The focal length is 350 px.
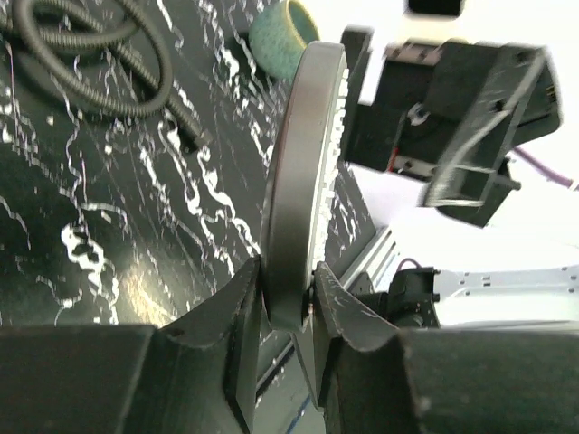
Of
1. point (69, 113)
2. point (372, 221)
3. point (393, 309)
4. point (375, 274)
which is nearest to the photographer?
point (69, 113)

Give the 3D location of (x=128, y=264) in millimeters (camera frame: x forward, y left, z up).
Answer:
(310, 144, -39)

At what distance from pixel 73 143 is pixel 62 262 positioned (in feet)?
0.340

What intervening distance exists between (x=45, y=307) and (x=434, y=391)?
294mm

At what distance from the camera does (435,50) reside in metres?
0.256

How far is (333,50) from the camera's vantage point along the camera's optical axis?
0.125m

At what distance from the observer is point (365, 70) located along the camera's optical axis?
0.266 m

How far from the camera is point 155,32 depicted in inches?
14.12

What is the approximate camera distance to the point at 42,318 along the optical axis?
24.9cm

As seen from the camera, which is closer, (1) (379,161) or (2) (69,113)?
(1) (379,161)

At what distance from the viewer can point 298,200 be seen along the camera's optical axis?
0.367 feet

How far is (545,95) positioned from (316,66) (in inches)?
9.79

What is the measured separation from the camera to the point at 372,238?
77.9 centimetres

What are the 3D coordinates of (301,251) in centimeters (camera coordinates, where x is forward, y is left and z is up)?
(11.6, -0.4, -1.0)

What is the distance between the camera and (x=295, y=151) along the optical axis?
113 mm

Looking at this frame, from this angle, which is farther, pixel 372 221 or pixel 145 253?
pixel 372 221

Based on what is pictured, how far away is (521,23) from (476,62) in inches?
19.57

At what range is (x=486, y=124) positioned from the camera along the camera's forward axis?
213mm

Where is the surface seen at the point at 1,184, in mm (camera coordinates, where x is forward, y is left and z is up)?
(250, 207, 25)

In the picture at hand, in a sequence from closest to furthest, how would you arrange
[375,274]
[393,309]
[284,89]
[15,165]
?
[15,165] < [393,309] < [284,89] < [375,274]

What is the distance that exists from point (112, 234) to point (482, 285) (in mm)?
435

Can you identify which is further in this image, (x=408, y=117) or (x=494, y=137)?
(x=408, y=117)

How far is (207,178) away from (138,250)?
126 millimetres
